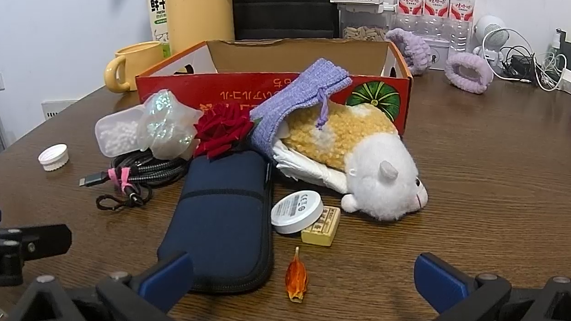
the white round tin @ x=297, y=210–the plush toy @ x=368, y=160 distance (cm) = 6.3
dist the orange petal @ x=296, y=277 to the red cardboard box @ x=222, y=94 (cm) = 24.6
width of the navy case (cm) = 6.9
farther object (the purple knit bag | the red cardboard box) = red cardboard box
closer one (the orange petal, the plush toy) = orange petal
